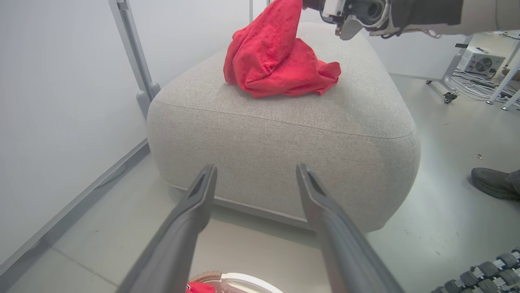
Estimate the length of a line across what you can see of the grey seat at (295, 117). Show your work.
True span ≈ 50.6 cm
Edges: (168, 83), (420, 152)
Apparent span = √((420 - 168)² + (152 - 83)²) = 261 px
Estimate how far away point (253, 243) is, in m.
0.519
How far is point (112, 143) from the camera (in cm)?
60.7
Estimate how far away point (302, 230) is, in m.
0.547
